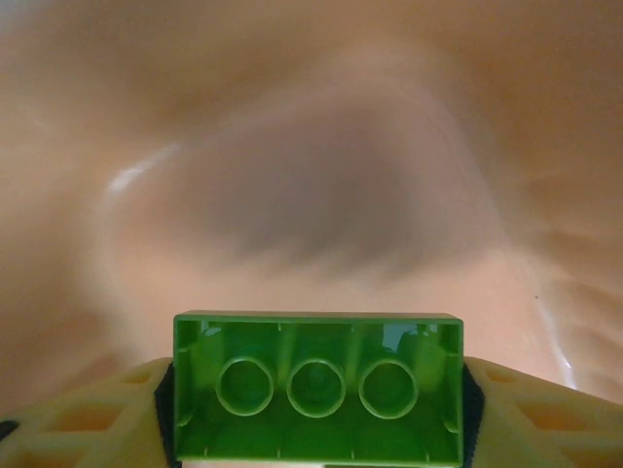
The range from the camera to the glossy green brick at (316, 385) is 8 cm.
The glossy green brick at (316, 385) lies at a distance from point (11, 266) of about 9 cm.
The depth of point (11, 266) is 11 cm.
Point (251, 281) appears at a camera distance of 13 cm.
